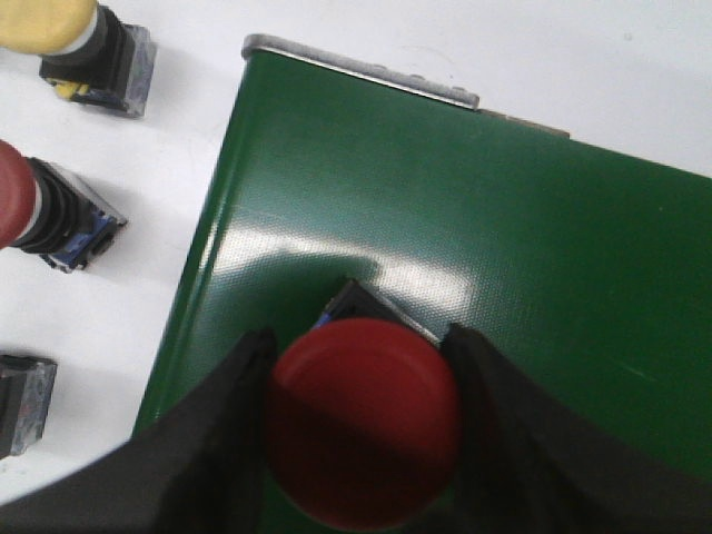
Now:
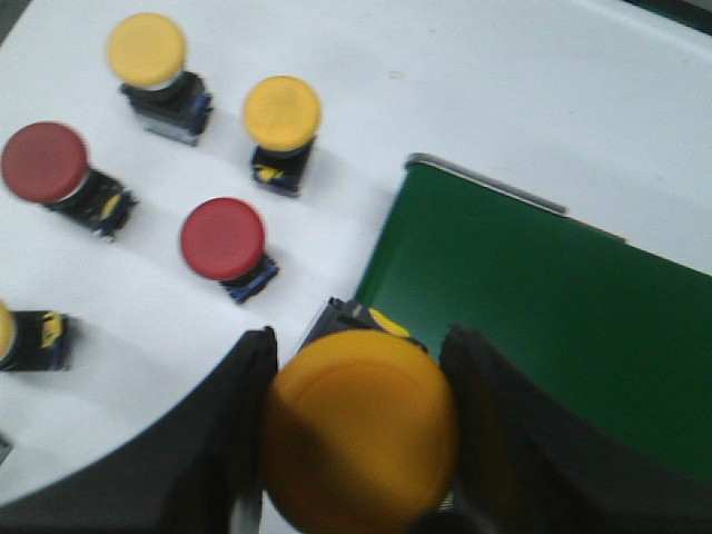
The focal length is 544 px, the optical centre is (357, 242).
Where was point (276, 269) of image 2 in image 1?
[114, 219]
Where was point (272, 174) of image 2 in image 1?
[72, 89]
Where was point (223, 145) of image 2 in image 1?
[29, 55]
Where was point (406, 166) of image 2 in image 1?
[244, 55]
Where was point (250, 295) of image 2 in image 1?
[91, 257]
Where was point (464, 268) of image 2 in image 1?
[336, 201]
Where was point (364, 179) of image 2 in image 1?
[229, 81]
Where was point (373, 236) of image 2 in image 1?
hidden
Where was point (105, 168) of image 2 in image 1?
out of view
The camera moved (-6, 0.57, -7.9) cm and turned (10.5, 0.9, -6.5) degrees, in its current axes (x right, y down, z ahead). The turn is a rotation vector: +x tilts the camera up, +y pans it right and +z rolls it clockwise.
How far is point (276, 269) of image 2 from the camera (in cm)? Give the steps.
In image 1: (114, 219)
Lens distortion: small
Corrected for the turn = (114, 219) rotated by (-10.5, -0.9, 6.5) degrees = (101, 291)
Disparity in x = 101 − 276 = -175 px
Pixels from centre = 101 − 357 = -256 px
Depth = (focal length × move right − pixels from centre × move ahead) ÷ disparity = (544 × (-6) − (-256) × (-7.9)) ÷ (-175) = (-3264 − 2022.4) ÷ (-175) = -5286.4 ÷ (-175) = 30.2 cm
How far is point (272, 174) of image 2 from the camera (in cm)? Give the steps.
In image 1: (72, 89)
Lens distortion: small
Corrected for the turn = (72, 89) rotated by (-10.5, -0.9, 6.5) degrees = (85, 161)
Disparity in x = 85 − 272 = -187 px
Pixels from centre = 85 − 357 = -272 px
Depth = (focal length × move right − pixels from centre × move ahead) ÷ disparity = (544 × (-6) − (-272) × (-7.9)) ÷ (-187) = (-3264 − 2148.8) ÷ (-187) = -5412.8 ÷ (-187) = 28.9 cm
